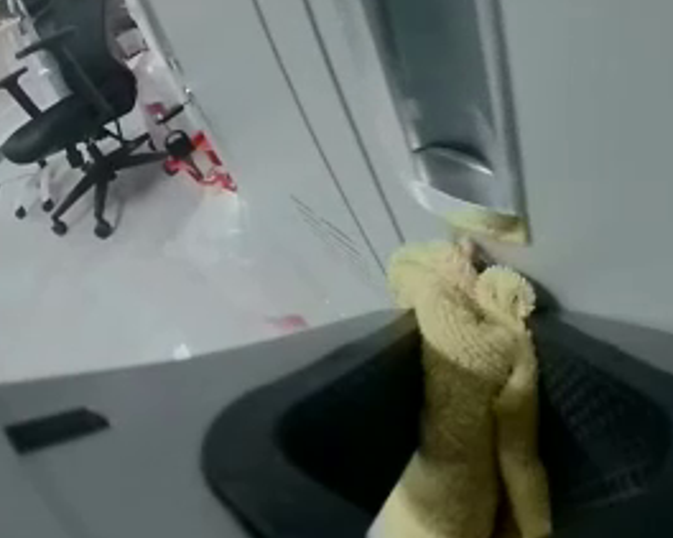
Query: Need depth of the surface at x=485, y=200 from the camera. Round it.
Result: 8 cm.
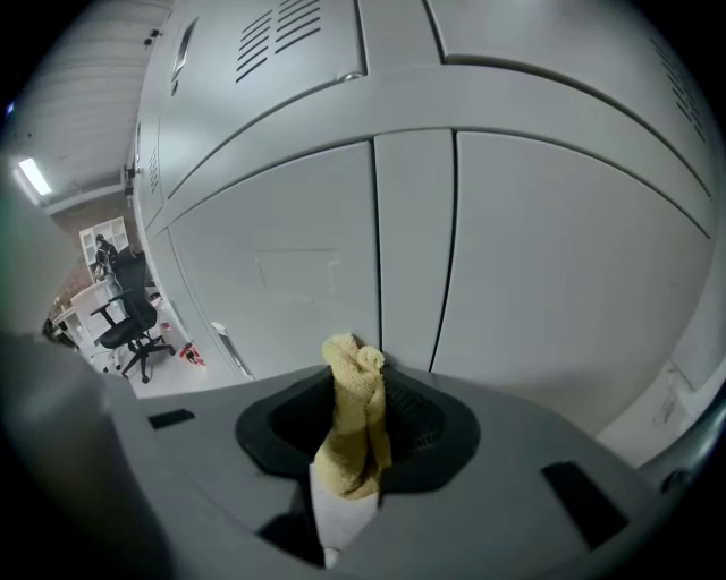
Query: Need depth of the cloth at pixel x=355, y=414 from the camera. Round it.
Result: 8 cm.
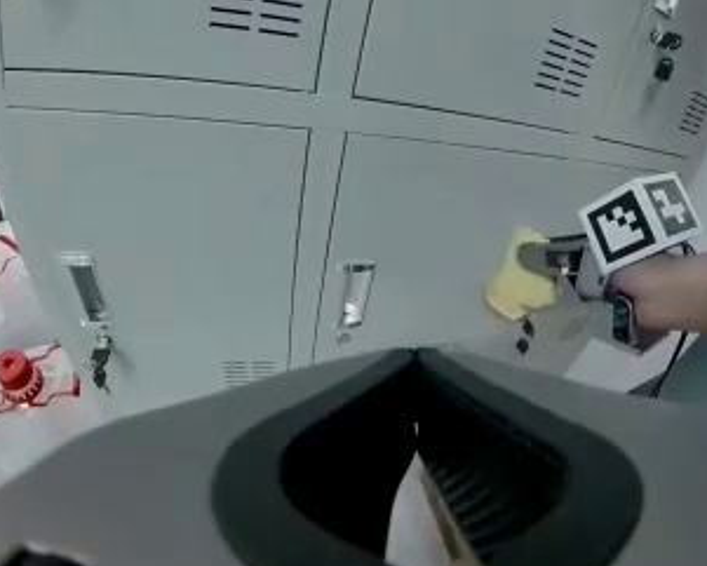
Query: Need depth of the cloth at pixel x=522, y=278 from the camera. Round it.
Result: 41 cm.
